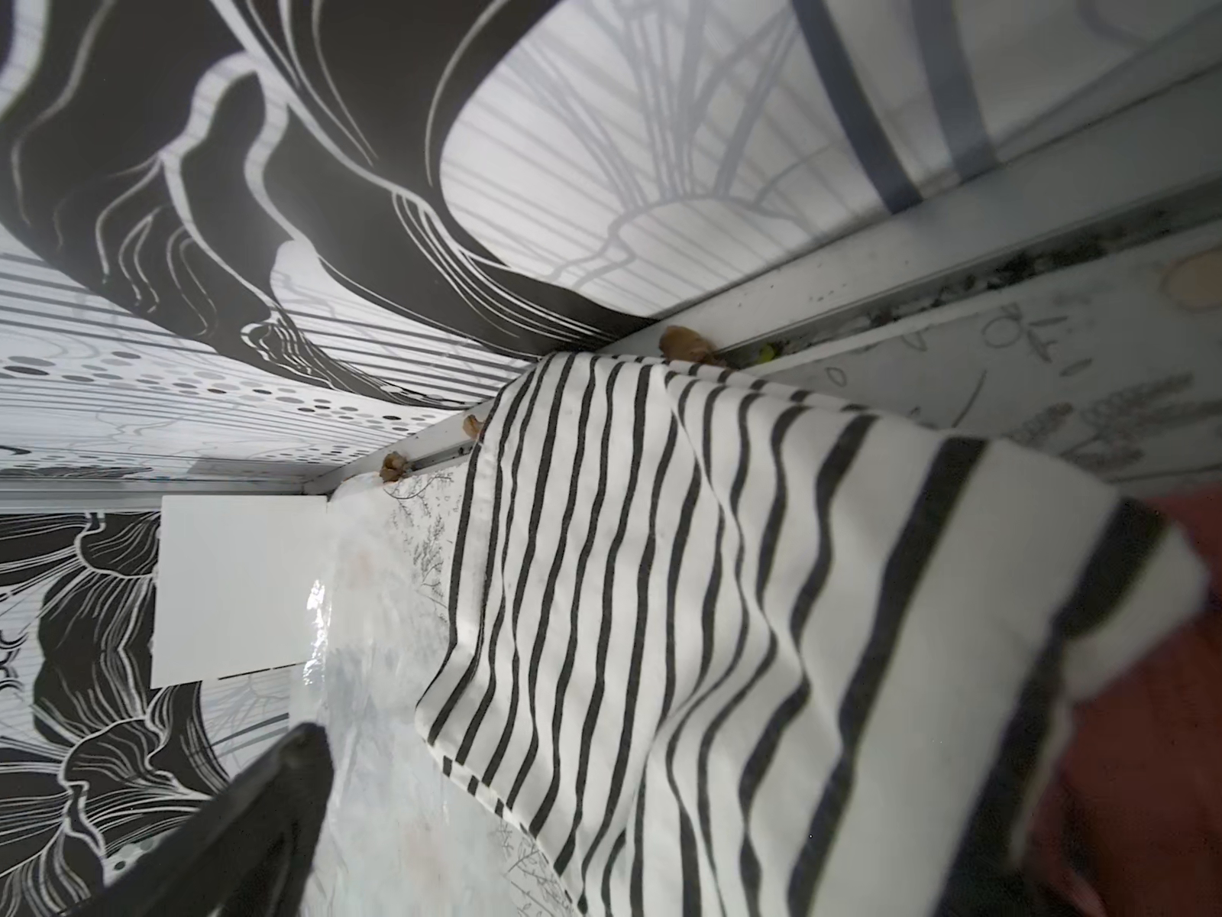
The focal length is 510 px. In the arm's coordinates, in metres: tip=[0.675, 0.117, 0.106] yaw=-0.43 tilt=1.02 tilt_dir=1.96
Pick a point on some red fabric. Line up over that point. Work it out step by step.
Red fabric: pixel (1182, 794)
Where the gripper would land: (795, 683)
Offset right in the image ≈ 0.072 m
Offset up in the image ≈ 0.003 m
Image right, in the arm's axes = (cos(yaw), sin(yaw)) = (cos(-0.43), sin(-0.43)) = (0.909, -0.417)
Image up, in the arm's axes = (-sin(yaw), cos(yaw)) = (0.417, 0.909)
Move = offset right · image right + offset up · image up = 0.072 · (0.909, -0.417) + 0.003 · (0.417, 0.909) = (0.067, -0.027) m
Goal = tip + move = (0.675, 0.117) + (0.067, -0.027) = (0.742, 0.090) m
Length of the move = √(0.067² + (-0.027)²) = 0.072 m
Lined up to begin with (within 0.02 m)? 0.072 ≥ 0.02, so no
